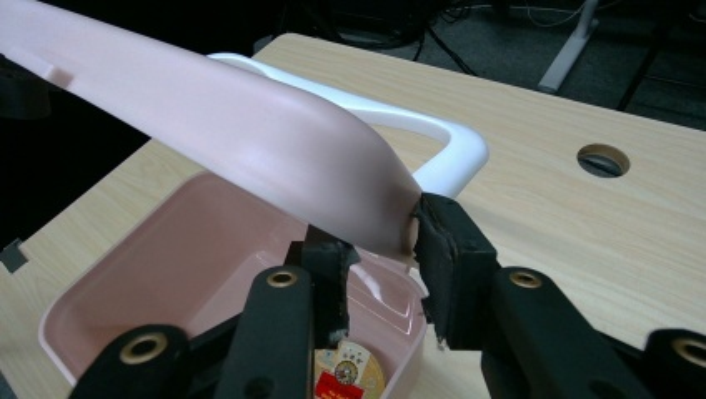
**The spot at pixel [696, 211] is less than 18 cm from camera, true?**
no

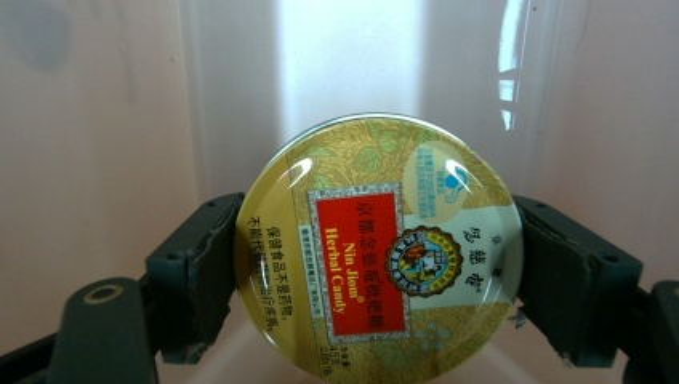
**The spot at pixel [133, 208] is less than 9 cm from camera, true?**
no

